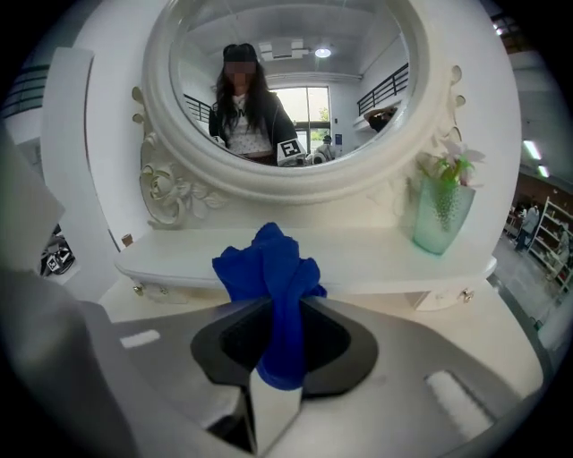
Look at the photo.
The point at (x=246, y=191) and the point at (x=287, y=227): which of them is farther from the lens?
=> the point at (x=287, y=227)
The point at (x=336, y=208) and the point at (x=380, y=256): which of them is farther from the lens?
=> the point at (x=336, y=208)
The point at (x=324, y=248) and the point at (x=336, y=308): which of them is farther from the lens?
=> the point at (x=324, y=248)
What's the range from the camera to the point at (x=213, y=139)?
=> around 17.7 centimeters
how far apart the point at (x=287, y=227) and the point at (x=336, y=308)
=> around 15.0 centimeters
